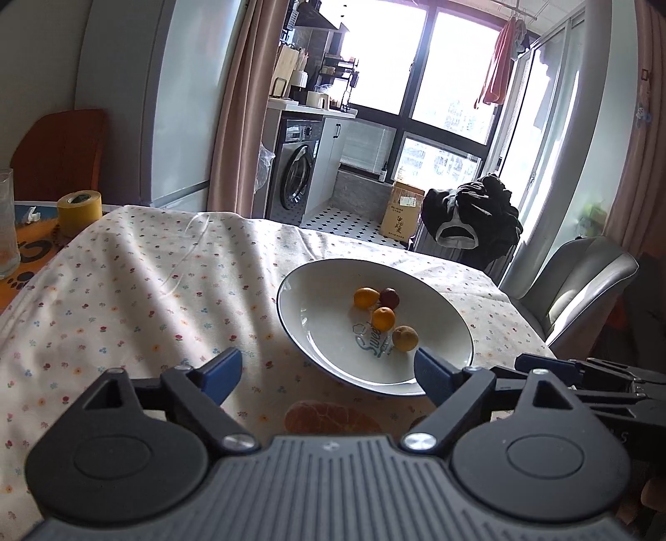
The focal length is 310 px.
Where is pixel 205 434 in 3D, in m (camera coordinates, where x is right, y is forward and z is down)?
(-0.029, 0.062, 0.037)

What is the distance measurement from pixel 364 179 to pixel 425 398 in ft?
8.663

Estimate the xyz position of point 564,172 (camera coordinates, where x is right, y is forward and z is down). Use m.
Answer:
(0.969, 0.943, -0.430)

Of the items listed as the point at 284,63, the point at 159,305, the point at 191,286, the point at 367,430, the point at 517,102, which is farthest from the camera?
the point at 517,102

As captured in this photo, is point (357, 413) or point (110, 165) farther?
point (110, 165)

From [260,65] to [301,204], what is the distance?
1.216m

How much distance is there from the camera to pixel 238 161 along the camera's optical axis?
1.144 m

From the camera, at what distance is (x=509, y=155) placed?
1.790 m

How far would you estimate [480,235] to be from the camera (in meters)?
1.129

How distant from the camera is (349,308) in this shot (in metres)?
0.353

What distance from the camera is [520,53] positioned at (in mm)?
1462

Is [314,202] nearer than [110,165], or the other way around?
[110,165]

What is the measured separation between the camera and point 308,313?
0.318 m

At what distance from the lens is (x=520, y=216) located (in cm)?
136.4

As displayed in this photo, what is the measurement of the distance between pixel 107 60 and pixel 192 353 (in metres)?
1.110

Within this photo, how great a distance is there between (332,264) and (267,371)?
0.161 meters

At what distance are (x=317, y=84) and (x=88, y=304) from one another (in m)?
2.841

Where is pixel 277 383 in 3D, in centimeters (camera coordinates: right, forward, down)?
(-4.3, 24.7, 8.9)

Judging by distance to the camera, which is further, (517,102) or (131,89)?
(517,102)

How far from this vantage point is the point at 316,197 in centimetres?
249.4

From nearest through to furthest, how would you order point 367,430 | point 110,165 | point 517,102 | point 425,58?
point 367,430 → point 110,165 → point 517,102 → point 425,58

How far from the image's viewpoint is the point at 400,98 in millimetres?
2408

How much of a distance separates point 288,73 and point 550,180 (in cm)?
144.7
